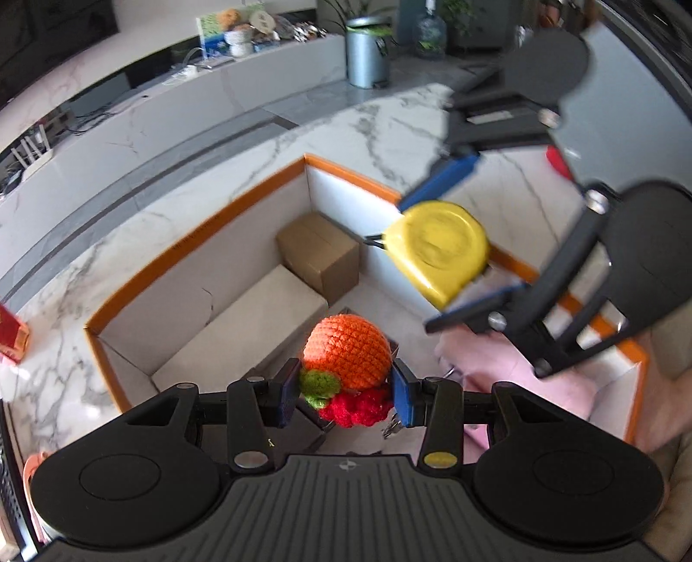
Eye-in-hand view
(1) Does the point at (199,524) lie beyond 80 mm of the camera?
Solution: No.
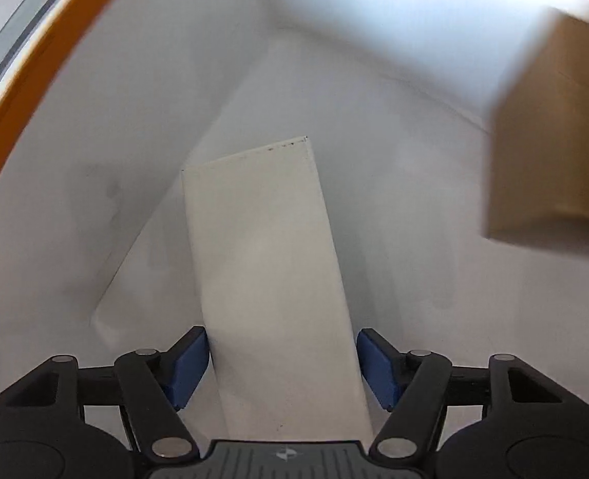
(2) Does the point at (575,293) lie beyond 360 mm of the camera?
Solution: No.
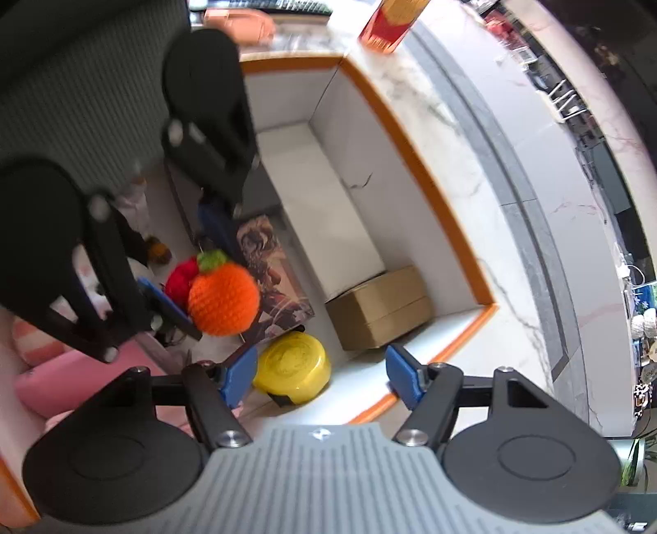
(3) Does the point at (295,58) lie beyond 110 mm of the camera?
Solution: Yes.
